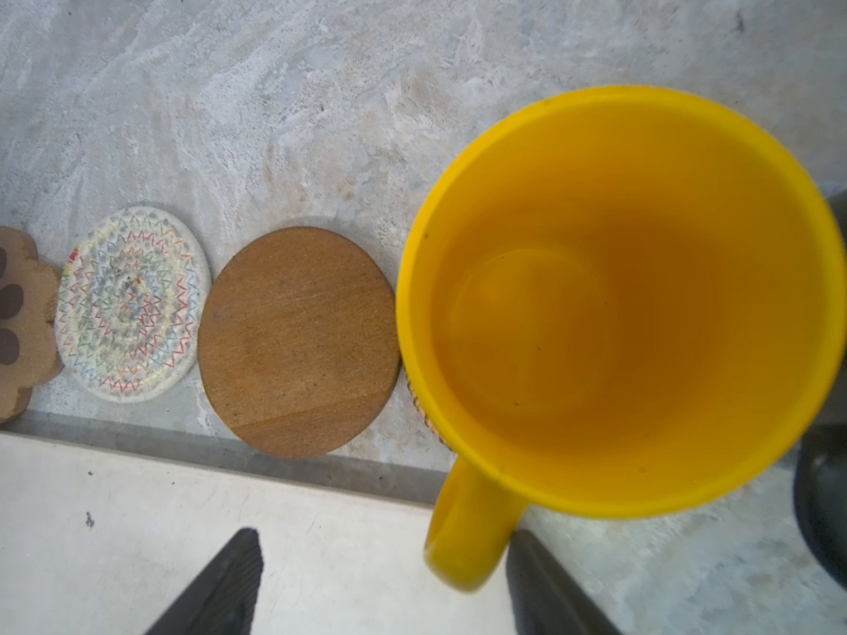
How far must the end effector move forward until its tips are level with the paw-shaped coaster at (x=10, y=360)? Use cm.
Around 14.2 centimetres to go.
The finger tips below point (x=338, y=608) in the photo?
No.
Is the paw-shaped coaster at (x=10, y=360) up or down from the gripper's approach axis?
The gripper should go down.
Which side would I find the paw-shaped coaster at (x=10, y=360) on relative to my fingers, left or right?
Left for the paw-shaped coaster at (x=10, y=360).
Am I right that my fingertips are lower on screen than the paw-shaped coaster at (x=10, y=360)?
Yes.
